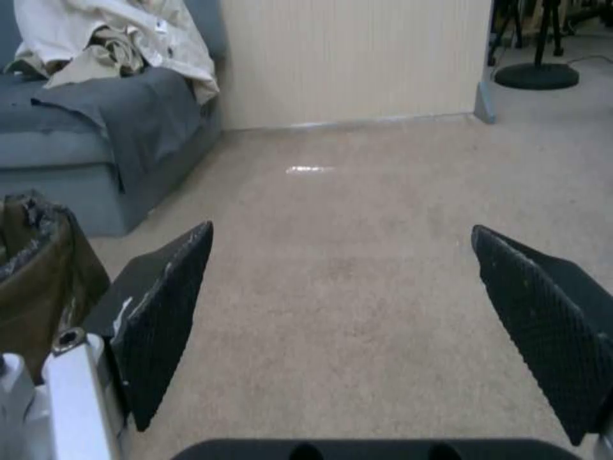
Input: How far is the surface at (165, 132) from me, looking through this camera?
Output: approx. 37.4 inches
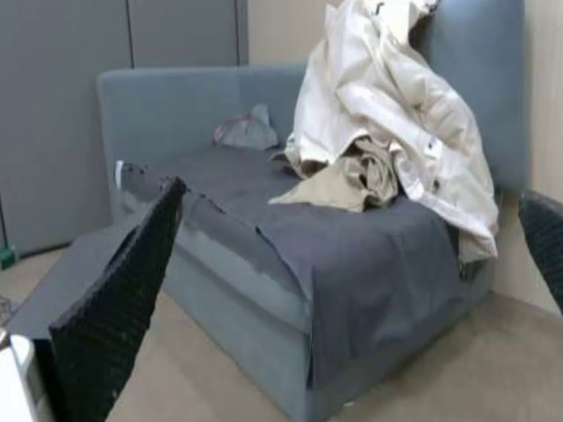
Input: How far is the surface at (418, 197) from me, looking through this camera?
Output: approx. 35.1 inches
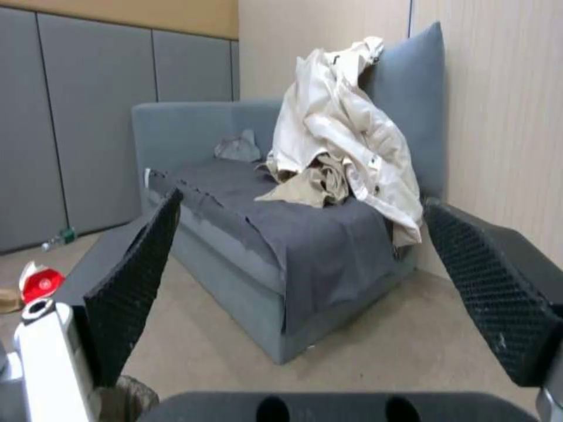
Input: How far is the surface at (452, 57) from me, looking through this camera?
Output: approx. 39.5 inches
